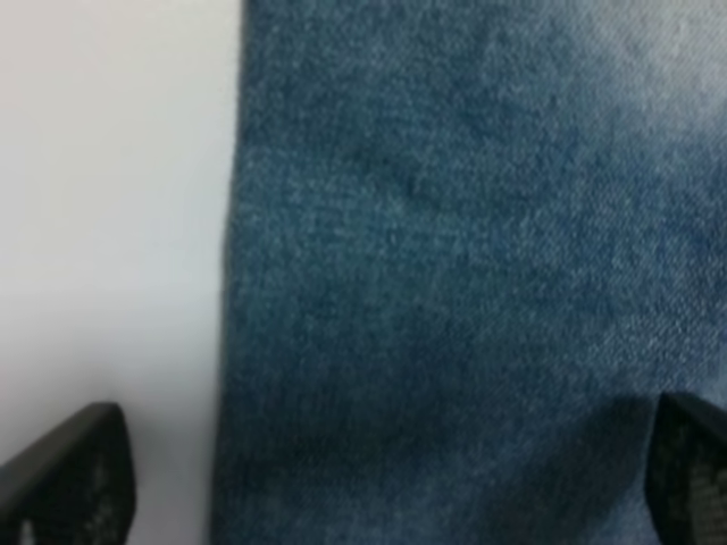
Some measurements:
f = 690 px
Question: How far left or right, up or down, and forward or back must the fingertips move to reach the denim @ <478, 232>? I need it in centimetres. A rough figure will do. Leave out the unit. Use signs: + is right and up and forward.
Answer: (2, 3, 1)

